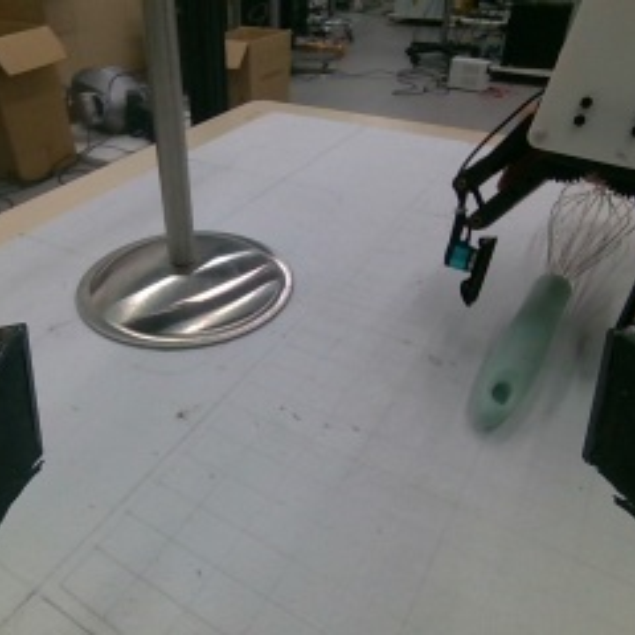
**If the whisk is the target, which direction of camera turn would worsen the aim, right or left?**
left

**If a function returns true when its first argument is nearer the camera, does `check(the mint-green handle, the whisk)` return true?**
yes

